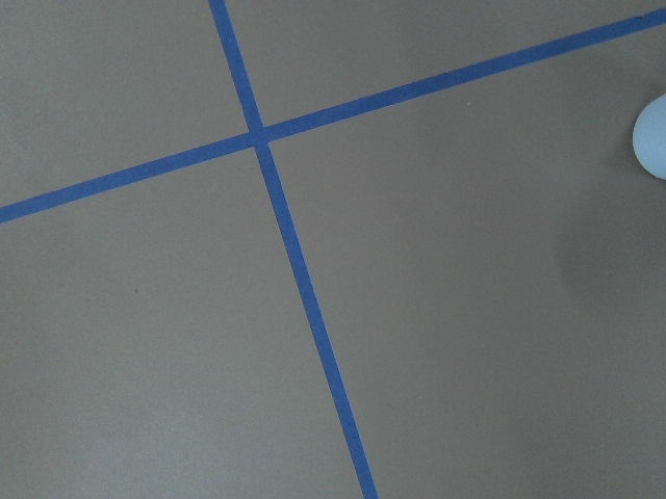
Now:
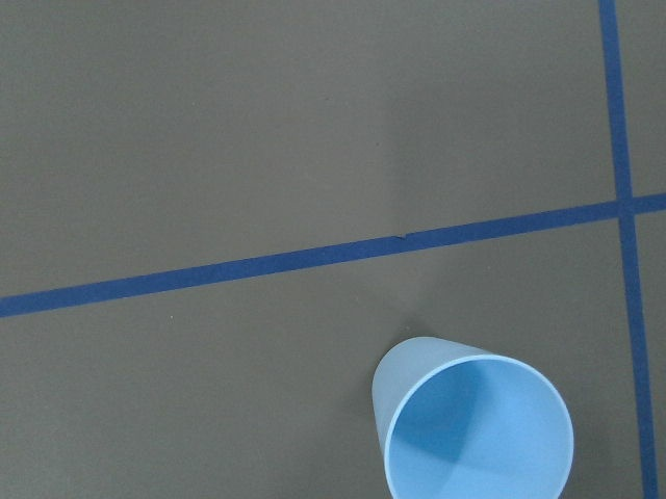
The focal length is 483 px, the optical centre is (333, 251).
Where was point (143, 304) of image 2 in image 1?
[445, 97]
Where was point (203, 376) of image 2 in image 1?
[496, 150]
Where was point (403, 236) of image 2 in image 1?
[641, 16]
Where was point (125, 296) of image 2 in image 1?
[432, 92]
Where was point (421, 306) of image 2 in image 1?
[662, 73]
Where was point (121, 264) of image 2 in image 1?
[426, 67]
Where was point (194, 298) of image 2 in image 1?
[483, 88]
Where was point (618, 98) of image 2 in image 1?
out of view
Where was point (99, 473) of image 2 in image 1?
[425, 236]
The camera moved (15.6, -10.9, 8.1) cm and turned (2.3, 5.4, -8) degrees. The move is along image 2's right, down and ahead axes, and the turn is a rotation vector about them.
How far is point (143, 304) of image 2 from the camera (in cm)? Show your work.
In image 1: (445, 97)
Lens distortion: small
Corrected for the turn = (445, 97) rotated by (-2.3, -5.4, 8) degrees = (415, 134)
Disparity in x = 415 - 143 = 272 px
Pixels from centre = 415 - 333 = 82 px
Depth = (focal length * move right - pixels from centre * move ahead) / disparity = (483 * 15.6 - 82 * 8.1) / 272 = (7534.8 - 664.2) / 272 = 6870.6 / 272 = 25.3 cm
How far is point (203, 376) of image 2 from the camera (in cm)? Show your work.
In image 1: (496, 150)
Lens distortion: small
Corrected for the turn = (496, 150) rotated by (-2.3, -5.4, 8) degrees = (457, 192)
Disparity in x = 457 - 203 = 254 px
Pixels from centre = 457 - 333 = 124 px
Depth = (focal length * move right - pixels from centre * move ahead) / disparity = (483 * 15.6 - 124 * 8.1) / 254 = (7534.8 - 1004.4) / 254 = 6530.4 / 254 = 25.7 cm
